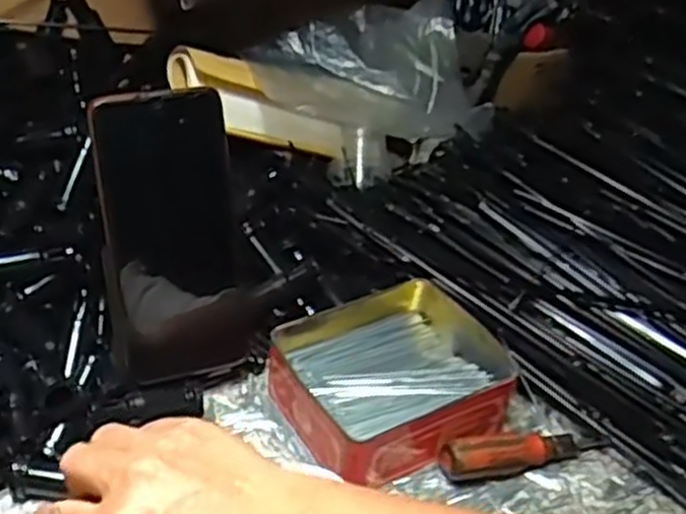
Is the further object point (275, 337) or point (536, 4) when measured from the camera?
point (536, 4)

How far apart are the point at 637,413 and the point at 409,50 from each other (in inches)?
14.18

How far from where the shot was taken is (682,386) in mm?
502

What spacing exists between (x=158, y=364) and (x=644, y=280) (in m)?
0.313

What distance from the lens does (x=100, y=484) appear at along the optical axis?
34.3 cm

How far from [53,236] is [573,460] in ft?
1.151

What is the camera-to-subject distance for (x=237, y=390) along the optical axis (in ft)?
1.667

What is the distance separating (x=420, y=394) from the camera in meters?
0.491

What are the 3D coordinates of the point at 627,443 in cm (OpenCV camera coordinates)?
(16.3, 10.9, 49.0)

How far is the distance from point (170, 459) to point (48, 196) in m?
0.240

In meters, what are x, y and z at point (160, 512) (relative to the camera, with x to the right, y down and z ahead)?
(-0.077, 0.107, 0.329)

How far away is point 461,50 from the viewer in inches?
28.71

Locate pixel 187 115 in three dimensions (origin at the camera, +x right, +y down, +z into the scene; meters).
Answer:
(-0.089, -0.080, 0.457)

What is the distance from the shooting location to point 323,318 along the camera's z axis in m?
0.511

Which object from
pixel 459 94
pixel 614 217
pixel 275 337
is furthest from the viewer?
pixel 459 94

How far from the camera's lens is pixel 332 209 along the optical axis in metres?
0.581

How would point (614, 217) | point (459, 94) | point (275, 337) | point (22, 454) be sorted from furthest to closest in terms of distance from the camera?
point (459, 94) → point (614, 217) → point (275, 337) → point (22, 454)

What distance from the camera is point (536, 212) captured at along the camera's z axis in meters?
0.570

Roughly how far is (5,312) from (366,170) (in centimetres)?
31.6

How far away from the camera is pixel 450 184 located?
1.982 feet

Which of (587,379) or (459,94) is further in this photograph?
(459,94)

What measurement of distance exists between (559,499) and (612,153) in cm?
25.1

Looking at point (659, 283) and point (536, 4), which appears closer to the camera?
point (659, 283)
